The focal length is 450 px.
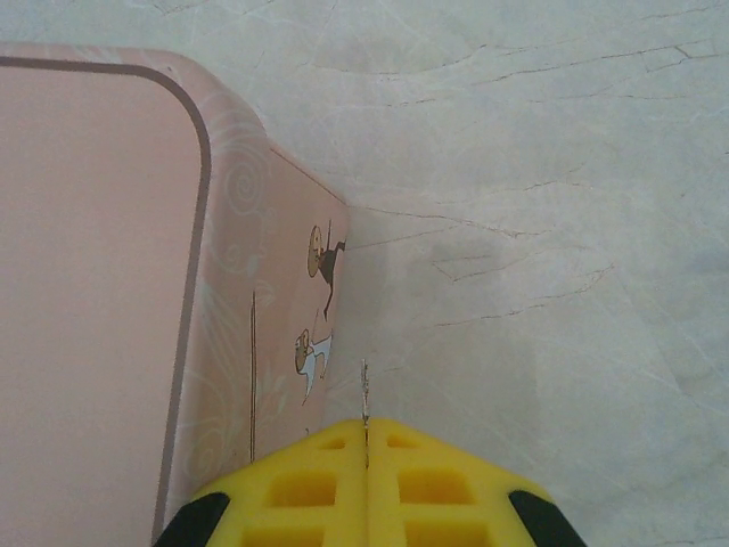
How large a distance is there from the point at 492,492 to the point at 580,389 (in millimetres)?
81

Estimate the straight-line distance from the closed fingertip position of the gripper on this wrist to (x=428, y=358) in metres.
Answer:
0.051

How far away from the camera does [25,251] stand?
6.8 cm

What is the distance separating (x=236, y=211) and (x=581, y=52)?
119mm

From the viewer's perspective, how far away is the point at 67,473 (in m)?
0.065

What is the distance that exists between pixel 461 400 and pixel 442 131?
0.083m

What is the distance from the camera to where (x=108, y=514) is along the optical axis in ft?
0.208

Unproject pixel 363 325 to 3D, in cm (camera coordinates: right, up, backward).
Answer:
(0.2, -1.6, -14.3)

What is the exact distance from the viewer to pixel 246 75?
151 millimetres

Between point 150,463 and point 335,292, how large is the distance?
0.082 metres

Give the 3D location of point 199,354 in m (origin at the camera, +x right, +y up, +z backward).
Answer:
(-0.022, -0.011, -0.063)

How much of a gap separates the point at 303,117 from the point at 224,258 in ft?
0.313

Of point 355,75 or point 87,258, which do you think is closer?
point 87,258

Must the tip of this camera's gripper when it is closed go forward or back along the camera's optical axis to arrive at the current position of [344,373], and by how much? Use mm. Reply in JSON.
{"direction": "forward", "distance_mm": 51}

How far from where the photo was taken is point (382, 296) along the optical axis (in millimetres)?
142

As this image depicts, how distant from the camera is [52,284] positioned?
0.067 metres

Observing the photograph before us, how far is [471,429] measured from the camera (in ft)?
0.447

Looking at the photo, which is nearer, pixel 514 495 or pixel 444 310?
pixel 514 495

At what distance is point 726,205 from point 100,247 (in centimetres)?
15.2

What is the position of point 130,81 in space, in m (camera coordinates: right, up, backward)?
(-0.034, 0.029, -0.065)

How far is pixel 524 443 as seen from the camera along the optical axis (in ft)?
0.437

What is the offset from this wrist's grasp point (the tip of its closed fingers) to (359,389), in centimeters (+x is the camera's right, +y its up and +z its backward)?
(-0.1, -0.1, -5.1)

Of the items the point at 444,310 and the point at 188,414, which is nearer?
the point at 188,414

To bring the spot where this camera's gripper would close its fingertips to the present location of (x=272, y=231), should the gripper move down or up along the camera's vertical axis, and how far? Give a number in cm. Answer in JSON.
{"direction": "up", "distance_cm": 4.3}

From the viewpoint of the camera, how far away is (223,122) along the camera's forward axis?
6.5 centimetres
